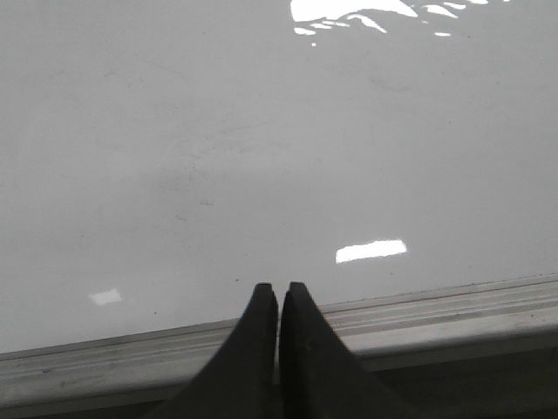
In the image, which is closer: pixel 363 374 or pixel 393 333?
pixel 363 374

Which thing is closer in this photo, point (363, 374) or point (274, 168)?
point (363, 374)

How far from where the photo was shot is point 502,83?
0.190m

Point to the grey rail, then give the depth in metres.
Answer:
(418, 305), 0.171 metres

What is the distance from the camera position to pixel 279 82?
0.633 feet

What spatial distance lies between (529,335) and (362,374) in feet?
0.408

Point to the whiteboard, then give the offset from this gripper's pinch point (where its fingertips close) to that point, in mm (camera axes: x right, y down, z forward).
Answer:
(261,130), offset (-7, -59, 65)

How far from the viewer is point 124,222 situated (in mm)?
182

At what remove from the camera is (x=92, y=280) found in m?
0.178

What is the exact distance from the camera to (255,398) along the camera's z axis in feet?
0.212

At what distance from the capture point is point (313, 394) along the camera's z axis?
6.7 centimetres

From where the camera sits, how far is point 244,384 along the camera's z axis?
0.069m

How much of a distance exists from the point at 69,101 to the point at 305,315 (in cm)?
15.4

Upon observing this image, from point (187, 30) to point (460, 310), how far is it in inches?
6.52

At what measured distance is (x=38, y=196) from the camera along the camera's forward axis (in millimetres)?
181

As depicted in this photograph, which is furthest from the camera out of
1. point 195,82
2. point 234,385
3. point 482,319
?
point 195,82

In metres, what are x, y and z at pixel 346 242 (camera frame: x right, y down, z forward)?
(0.028, 0.021, 0.176)

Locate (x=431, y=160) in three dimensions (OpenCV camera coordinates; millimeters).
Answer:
(65, -14, 185)

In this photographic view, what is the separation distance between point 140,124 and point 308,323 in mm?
128
